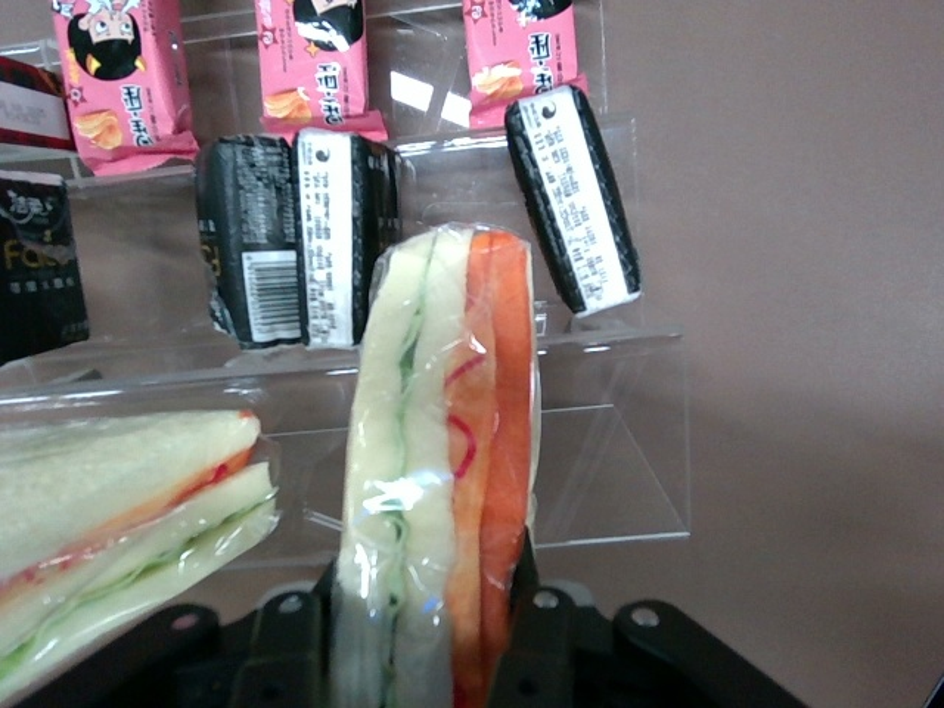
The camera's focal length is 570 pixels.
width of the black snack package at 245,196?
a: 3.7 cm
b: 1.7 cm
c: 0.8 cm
a: 3.7 cm
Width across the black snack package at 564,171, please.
3.0 cm
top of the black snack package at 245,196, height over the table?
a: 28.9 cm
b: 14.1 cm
b: 14.1 cm
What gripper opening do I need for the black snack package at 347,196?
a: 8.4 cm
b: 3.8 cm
b: 3.8 cm
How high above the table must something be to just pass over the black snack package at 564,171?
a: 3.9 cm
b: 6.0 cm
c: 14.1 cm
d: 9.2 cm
c: 14.1 cm
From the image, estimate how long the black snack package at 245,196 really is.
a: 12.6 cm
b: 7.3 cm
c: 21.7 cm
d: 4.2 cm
b: 7.3 cm
